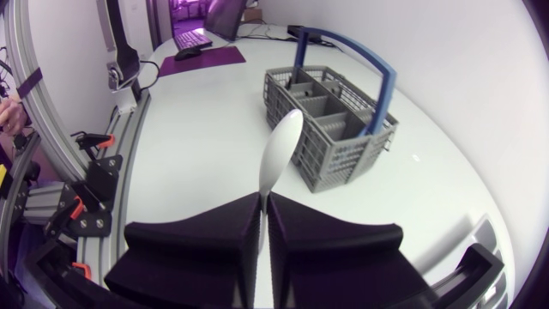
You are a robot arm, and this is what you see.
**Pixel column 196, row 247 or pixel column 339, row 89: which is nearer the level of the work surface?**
pixel column 339, row 89

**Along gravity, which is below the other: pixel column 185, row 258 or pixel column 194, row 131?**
pixel column 194, row 131

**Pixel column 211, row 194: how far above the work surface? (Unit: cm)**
0.0 centimeters

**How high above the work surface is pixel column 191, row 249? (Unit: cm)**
21.8 centimeters

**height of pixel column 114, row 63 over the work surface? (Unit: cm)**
16.6 centimeters

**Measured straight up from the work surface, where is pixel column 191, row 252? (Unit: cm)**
21.7 centimeters

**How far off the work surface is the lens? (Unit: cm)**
26.8 centimeters

